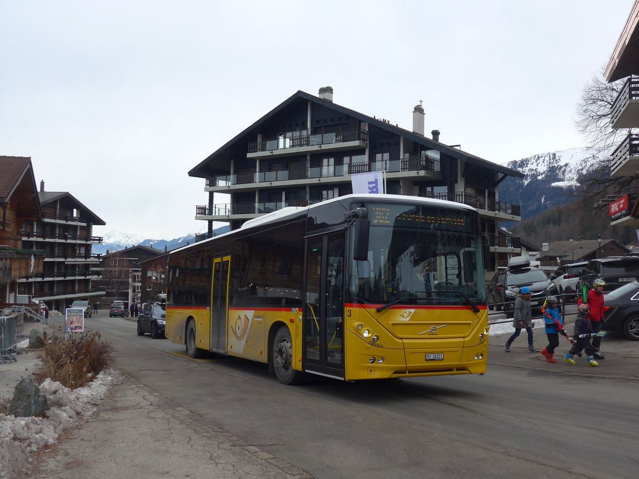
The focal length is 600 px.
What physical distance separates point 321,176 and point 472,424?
145 ft

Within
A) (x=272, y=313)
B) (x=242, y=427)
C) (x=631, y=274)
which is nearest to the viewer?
(x=242, y=427)

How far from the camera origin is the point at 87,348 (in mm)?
11195

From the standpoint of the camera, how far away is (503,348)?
57.6 ft

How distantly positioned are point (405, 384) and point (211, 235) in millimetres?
48188

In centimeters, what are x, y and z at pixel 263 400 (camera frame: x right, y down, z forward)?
(-88, 252, 940)

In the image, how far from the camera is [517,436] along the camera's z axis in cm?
685

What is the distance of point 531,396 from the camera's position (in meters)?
9.66

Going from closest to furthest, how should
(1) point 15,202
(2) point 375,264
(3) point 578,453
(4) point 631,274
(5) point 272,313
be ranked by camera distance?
1. (3) point 578,453
2. (2) point 375,264
3. (5) point 272,313
4. (4) point 631,274
5. (1) point 15,202

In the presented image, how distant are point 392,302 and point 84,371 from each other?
17.6 feet

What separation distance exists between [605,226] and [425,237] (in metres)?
50.7

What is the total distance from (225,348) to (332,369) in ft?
18.2

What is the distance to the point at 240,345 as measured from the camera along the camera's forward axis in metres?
13.2

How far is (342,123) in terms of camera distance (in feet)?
168

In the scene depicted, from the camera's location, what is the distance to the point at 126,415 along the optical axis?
8.23 meters

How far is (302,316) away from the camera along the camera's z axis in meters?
10.3

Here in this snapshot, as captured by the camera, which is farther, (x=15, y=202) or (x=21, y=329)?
(x=15, y=202)

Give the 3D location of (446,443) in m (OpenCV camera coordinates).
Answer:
(1.37, 2.19, 6.47)

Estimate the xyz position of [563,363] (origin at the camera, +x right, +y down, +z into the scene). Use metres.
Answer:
(5.67, 2.88, 13.98)

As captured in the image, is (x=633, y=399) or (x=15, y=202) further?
(x=15, y=202)

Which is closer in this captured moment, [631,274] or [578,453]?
[578,453]

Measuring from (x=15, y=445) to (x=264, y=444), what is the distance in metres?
2.46

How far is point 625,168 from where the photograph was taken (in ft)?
102
